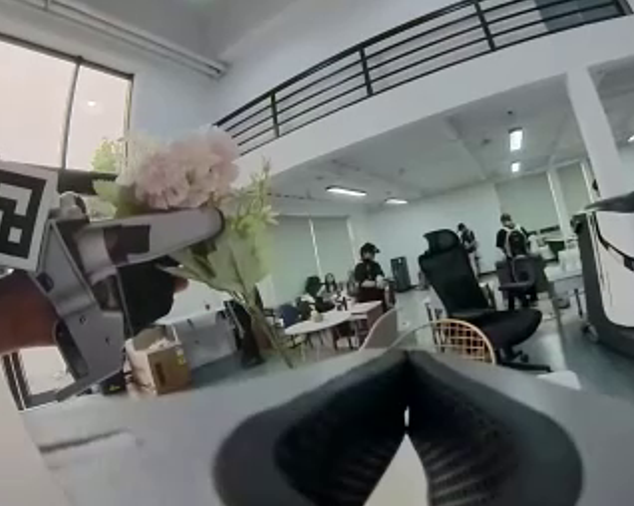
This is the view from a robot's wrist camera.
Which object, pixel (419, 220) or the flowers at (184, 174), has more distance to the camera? Pixel (419, 220) is more distant.
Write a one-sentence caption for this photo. A gripper's view of a bright, high-ceilinged workspace with people, desks and a bunch of flowers.
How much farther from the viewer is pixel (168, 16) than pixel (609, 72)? My estimate is 2.64 m.
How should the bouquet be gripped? Gently, by the stems.
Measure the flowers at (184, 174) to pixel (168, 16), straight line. Around 6.60 m, point to point.
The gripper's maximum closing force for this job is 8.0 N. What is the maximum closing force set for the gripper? The maximum closing force is set to 8.0 N.
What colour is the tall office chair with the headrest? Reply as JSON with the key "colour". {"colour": "black"}
